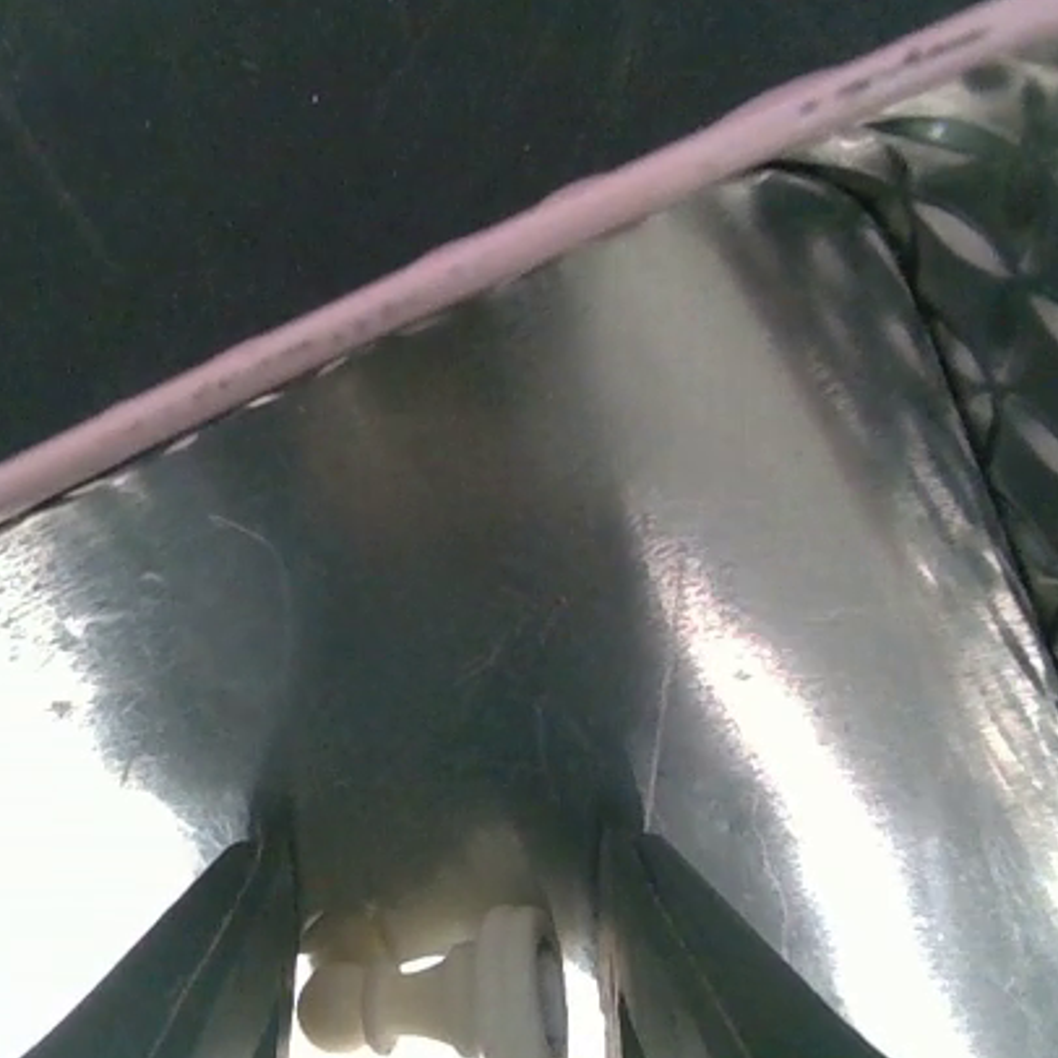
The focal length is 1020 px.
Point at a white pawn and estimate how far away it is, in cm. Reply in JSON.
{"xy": [493, 1001], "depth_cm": 8.9}
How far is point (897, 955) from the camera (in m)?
0.10
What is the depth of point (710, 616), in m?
0.09
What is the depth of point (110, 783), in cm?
9.6
